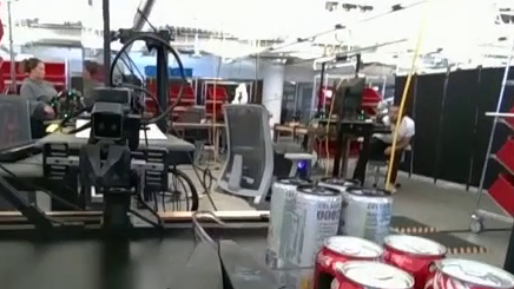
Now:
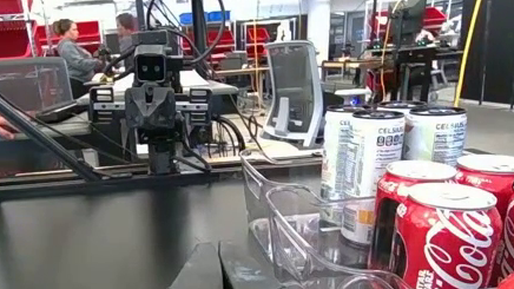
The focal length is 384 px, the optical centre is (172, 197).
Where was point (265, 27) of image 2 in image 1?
[225, 87]
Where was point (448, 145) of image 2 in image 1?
[377, 223]
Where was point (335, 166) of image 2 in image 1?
[279, 234]
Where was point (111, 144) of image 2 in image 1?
[66, 189]
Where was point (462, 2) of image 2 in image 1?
[394, 87]
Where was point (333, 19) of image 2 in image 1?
[285, 87]
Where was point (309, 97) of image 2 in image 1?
[261, 157]
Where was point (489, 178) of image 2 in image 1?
[410, 259]
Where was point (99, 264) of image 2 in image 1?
out of view
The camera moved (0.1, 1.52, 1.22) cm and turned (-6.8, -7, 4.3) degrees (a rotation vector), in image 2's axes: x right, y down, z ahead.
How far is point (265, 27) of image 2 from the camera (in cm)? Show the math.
In image 1: (225, 87)
Lens distortion: small
Without the rotation = (225, 87) rotated by (6.8, 7, -4.3) degrees = (266, 26)
Shift in x = 266 - 265 = 1 px, too small to triangulate
Estimated depth ≈ 515.8 cm
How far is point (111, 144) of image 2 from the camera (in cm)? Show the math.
In image 1: (66, 189)
Lens distortion: small
Without the rotation = (66, 189) rotated by (6.8, 7, -4.3) degrees = (112, 150)
Shift in y = 150 - 144 = 6 px, too small to triangulate
Estimated depth ≈ 112.1 cm
